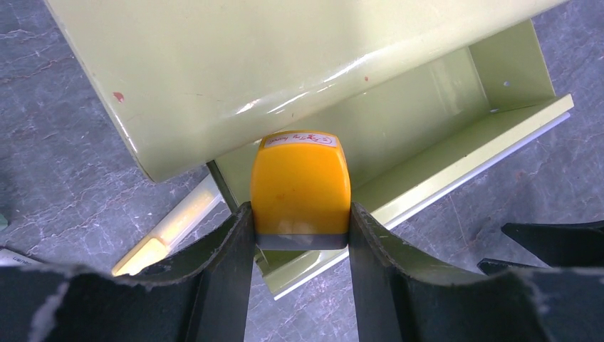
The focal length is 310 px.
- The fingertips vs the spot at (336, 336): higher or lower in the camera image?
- Higher.
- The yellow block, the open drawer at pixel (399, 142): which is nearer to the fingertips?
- The yellow block.
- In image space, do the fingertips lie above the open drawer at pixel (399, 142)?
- No.
